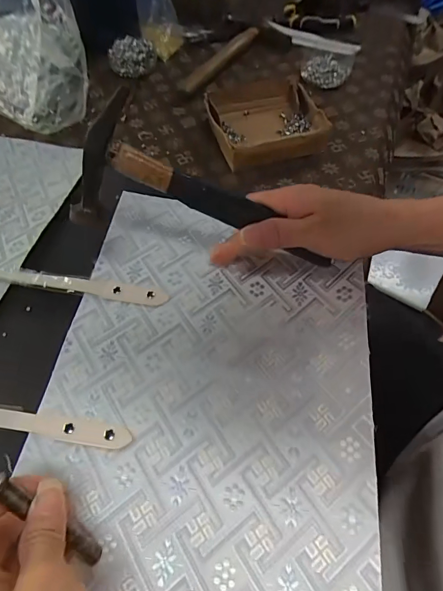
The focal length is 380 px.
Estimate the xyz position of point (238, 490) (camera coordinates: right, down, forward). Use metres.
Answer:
(0.013, 0.148, 0.287)

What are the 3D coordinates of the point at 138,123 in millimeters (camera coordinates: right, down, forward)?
(-117, -244, 539)

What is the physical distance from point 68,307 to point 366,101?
513mm

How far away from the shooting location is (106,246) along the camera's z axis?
40.6cm

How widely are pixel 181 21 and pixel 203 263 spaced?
1.686 feet

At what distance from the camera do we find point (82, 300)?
0.369 meters

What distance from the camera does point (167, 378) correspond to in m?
0.331

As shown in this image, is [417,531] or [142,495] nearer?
[142,495]

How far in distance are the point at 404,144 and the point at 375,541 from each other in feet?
3.535

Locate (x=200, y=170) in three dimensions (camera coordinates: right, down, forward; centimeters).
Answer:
(-2.6, -15.9, 48.7)

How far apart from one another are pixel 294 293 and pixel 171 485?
203 millimetres

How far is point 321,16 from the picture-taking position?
0.683 meters

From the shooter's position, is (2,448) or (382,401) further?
(382,401)

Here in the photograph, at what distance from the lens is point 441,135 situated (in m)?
1.005

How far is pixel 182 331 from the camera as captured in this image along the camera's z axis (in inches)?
14.02

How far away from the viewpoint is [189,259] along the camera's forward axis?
0.402 meters

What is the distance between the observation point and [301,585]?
25.6 centimetres

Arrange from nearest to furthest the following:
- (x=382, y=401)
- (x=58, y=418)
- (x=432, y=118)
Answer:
1. (x=58, y=418)
2. (x=382, y=401)
3. (x=432, y=118)

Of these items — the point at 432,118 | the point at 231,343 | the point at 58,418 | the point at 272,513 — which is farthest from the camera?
the point at 432,118

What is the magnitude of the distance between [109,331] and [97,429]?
8.8cm

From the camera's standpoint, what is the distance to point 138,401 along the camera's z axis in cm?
32.1

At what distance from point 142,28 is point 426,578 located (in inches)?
31.37

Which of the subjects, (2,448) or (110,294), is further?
(110,294)
